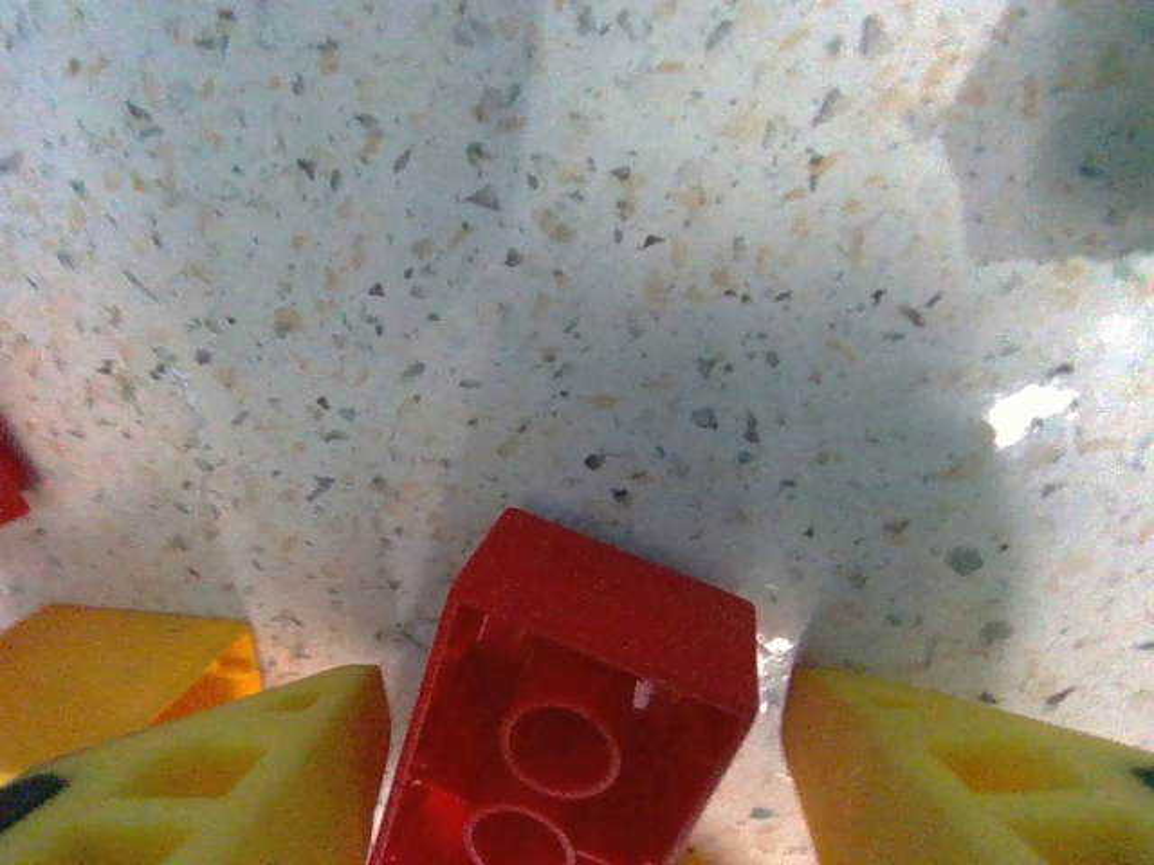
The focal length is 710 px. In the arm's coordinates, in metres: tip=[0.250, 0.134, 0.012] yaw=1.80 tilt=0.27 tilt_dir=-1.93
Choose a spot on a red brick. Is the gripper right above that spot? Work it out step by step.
Red brick: pixel (597, 629)
Where the gripper would land: (590, 701)
Gap right in the image: about 0.004 m
Gap up in the image: about 0.020 m
Image right, in the arm's axes = (cos(yaw), sin(yaw)) = (cos(1.80), sin(1.80)) = (-0.227, 0.974)
Image up, in the arm's axes = (-sin(yaw), cos(yaw)) = (-0.974, -0.227)
Move = gap right * image right + gap up * image up = 0.004 * (-0.227, 0.974) + 0.020 * (-0.974, -0.227) = (-0.020, -0.001) m
New position = tip + move = (0.250, 0.134) + (-0.020, -0.001) = (0.230, 0.133) m
Distance to move = sqrt((-0.020)^2 + (-0.001)^2) = 0.02002 m
Lined up (within 0.02 m)? 0.02002 >= 0.02, so no
